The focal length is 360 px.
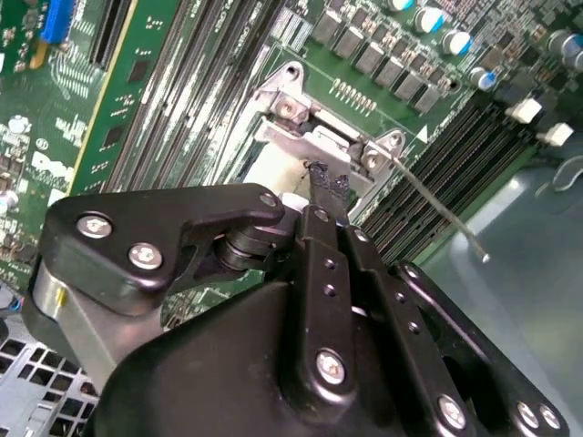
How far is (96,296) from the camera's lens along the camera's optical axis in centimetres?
6.7

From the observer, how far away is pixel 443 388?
0.227ft

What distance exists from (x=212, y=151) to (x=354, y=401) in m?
0.128

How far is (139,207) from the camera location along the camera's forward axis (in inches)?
3.22

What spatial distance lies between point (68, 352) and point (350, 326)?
60 mm

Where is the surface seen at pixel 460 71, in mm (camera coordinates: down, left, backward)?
(-61, -71, -150)

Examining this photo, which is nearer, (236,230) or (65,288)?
(65,288)

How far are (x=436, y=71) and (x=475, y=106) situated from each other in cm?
2.4

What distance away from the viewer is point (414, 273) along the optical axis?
4.68 inches

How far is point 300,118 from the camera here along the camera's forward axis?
15.8cm

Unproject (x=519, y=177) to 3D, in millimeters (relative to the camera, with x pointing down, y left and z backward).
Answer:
(-19, -113, -177)

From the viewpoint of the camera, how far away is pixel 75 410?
0.237m

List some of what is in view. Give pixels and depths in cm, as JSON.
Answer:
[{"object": "thin metal locking lever", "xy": [437, 205], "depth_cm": 18.2}]

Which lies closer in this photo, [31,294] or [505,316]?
[31,294]

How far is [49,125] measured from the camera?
16.1cm

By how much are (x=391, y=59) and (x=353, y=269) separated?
0.087 m

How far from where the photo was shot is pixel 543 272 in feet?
0.483

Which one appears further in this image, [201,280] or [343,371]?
[201,280]
